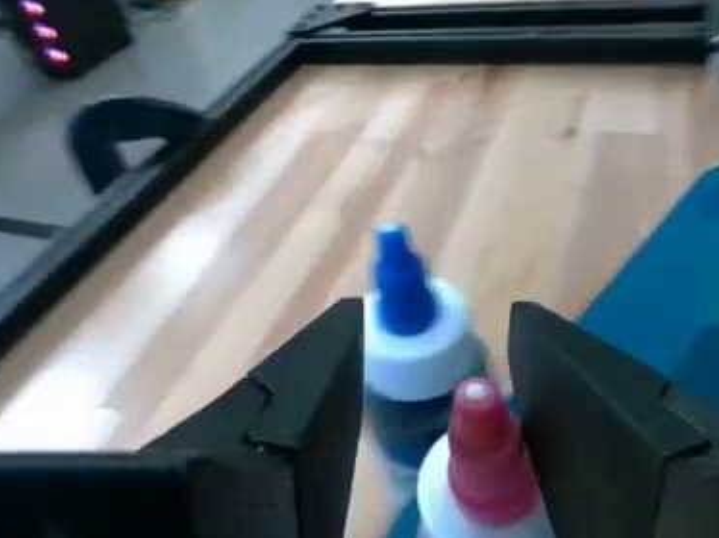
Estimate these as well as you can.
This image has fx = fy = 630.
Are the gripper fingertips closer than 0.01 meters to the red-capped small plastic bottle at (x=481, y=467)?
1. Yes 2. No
2
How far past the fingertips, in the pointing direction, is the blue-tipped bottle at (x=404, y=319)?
2.1 centimeters
